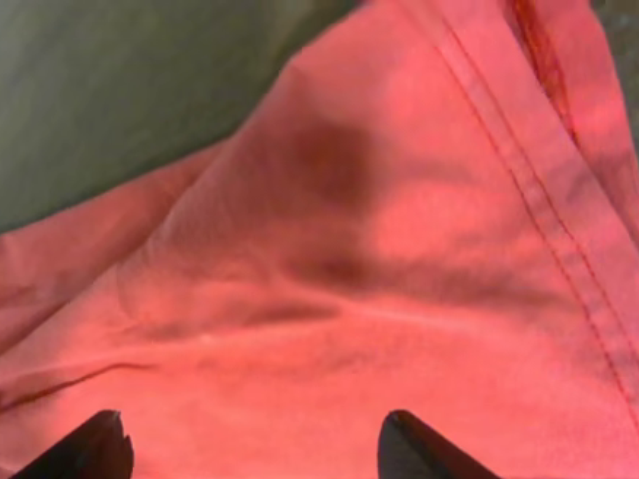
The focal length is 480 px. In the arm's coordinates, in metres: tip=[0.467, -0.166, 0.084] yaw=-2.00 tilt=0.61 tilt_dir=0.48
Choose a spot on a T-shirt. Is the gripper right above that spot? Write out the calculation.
T-shirt: pixel (343, 235)
Going straight down, the gripper lands at: (369, 344)
Error right in the image: about -0.011 m
Error up in the image: about 0.039 m
Image right, in the arm's axes = (cos(yaw), sin(yaw)) = (cos(-2.00), sin(-2.00)) = (-0.416, -0.909)
Image up, in the arm's axes = (-sin(yaw), cos(yaw)) = (0.909, -0.416)
Move = error right * image right + error up * image up = -0.011 * (-0.416, -0.909) + 0.039 * (0.909, -0.416) = (0.040, -0.006) m
Goal = tip + move = (0.467, -0.166) + (0.040, -0.006) = (0.507, -0.172) m
Length of the move = sqrt(0.040^2 + (-0.006)^2) = 0.040 m
Lined up (within 0.02 m)? 0.040 >= 0.02, so no
